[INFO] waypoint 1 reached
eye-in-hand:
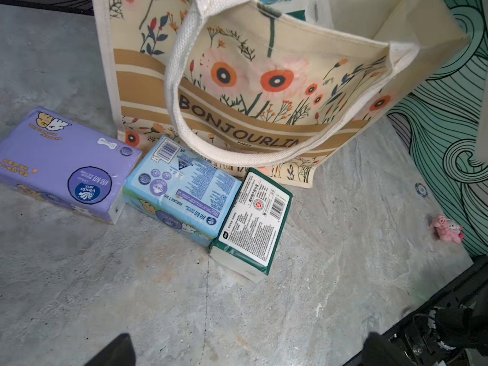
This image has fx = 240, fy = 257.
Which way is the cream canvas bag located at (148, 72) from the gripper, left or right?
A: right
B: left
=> B
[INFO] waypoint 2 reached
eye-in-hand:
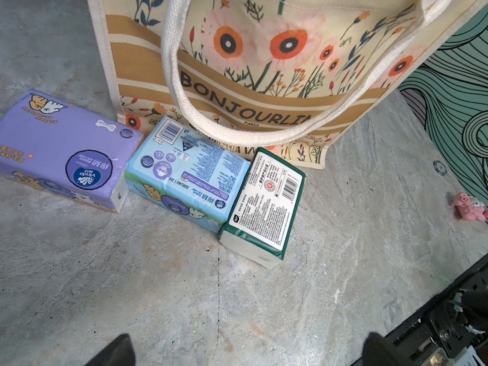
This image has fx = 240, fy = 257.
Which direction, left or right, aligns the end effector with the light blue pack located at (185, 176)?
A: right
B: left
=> B
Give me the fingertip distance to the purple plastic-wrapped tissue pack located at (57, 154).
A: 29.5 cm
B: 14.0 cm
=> A
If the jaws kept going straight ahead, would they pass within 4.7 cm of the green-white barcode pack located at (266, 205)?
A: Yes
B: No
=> B
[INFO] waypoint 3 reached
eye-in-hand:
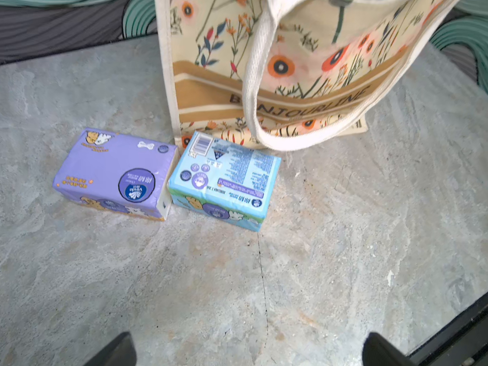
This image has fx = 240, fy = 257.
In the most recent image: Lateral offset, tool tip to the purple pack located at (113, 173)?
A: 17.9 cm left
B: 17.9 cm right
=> A
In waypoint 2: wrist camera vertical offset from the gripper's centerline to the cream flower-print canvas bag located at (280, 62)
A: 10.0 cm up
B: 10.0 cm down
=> A
